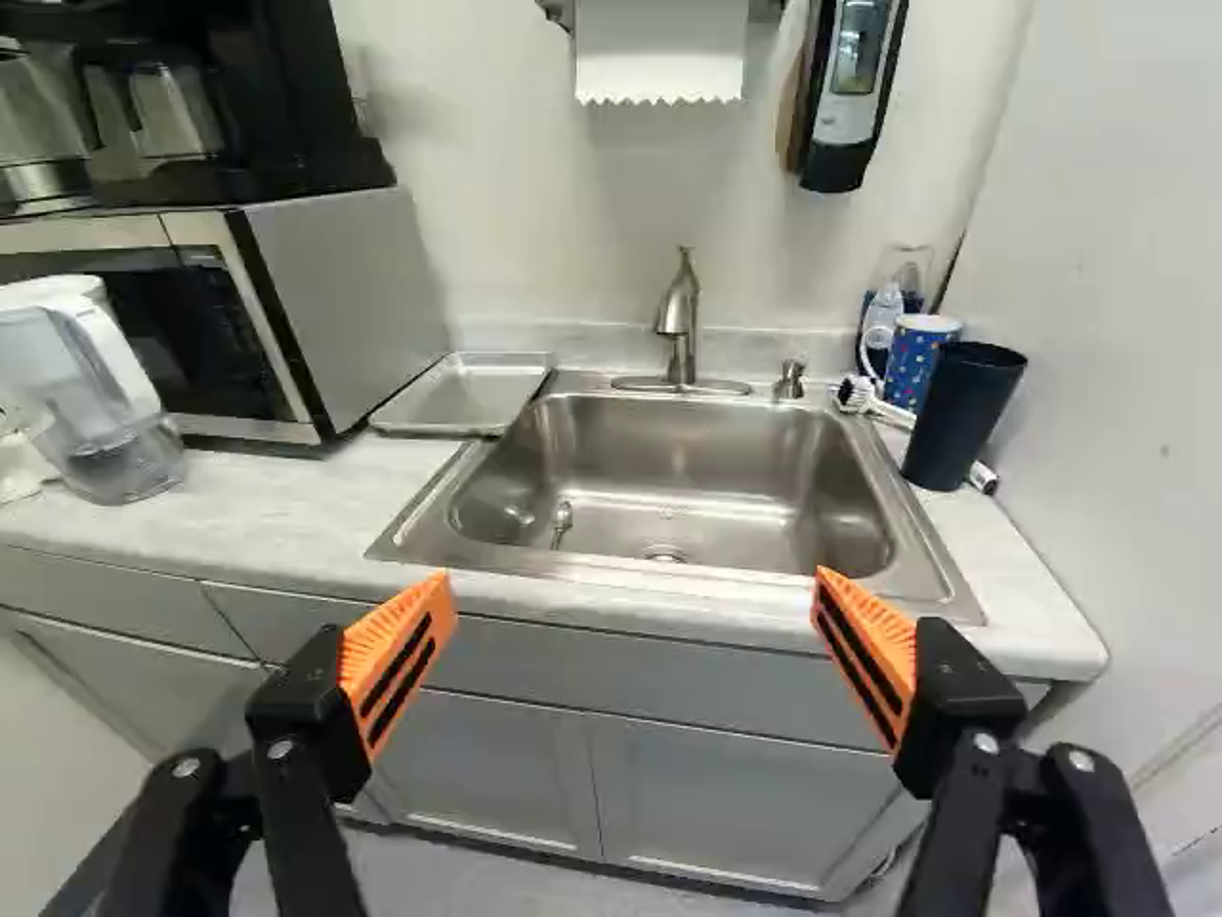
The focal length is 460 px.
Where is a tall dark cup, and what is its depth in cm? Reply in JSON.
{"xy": [978, 373], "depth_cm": 48.0}
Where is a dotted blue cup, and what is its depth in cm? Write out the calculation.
Pixel: (919, 339)
Edges: (903, 406), (933, 315)
Size in pixels = √((933 − 903)² + (406 − 315)²) = 96 px
True size ≈ 14.1 cm
Distance = focal length × true size ÷ size in pixels = 460 × 14.1 ÷ 96 = 67.6 cm
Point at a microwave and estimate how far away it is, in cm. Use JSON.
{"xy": [273, 319], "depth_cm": 54.3}
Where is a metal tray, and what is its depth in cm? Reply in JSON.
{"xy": [472, 392], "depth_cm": 82.8}
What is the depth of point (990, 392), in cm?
48.5
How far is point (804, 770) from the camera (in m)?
0.573
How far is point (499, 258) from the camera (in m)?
0.859
